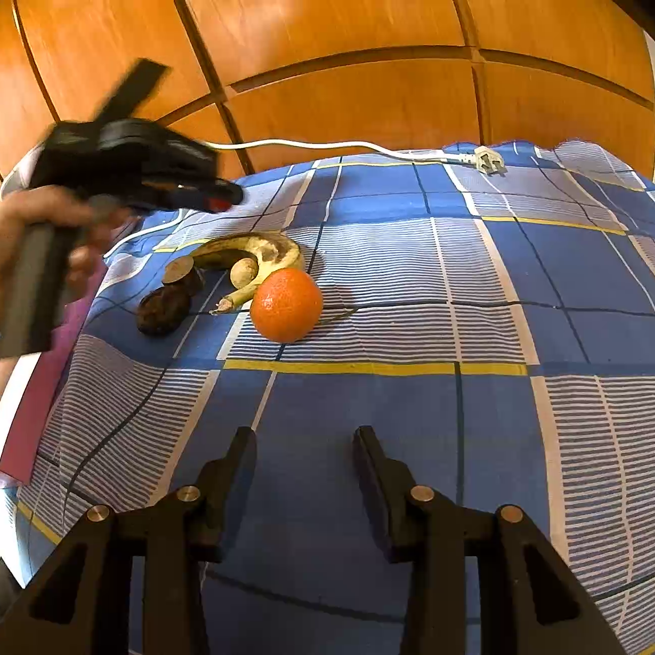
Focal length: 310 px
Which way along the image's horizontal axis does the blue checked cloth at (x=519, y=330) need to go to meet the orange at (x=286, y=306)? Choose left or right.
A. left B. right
A

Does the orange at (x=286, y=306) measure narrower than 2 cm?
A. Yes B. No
B

